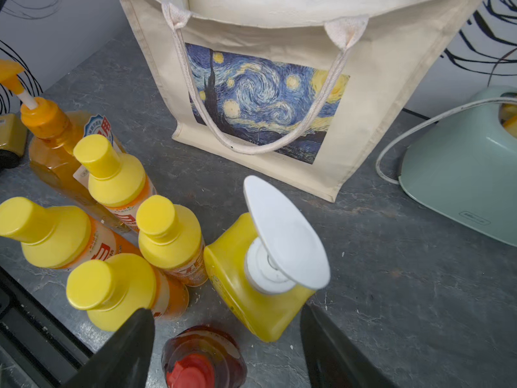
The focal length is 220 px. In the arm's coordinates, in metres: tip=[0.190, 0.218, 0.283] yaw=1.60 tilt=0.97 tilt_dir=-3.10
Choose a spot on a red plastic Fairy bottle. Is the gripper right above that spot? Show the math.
Red plastic Fairy bottle: at (203, 359)
Going straight down, the gripper lands at: (232, 320)
Offset right in the image ≈ -0.020 m
Offset up in the image ≈ -0.024 m
Image right, in the arm's axes = (cos(yaw), sin(yaw)) = (cos(1.60), sin(1.60)) = (-0.029, 1.000)
Image up, in the arm's axes = (-sin(yaw), cos(yaw)) = (-1.000, -0.029)
Move = offset right × image right + offset up × image up = -0.020 × (-0.029, 1.000) + (-0.024) × (-1.000, -0.029) = (0.025, -0.019) m
Goal = tip + move = (0.190, 0.218) + (0.025, -0.019) = (0.215, 0.199) m
Distance to move = √(0.025² + (-0.019)²) = 0.031 m
Lined up (within 0.02 m)? 0.031 ≥ 0.02, so no
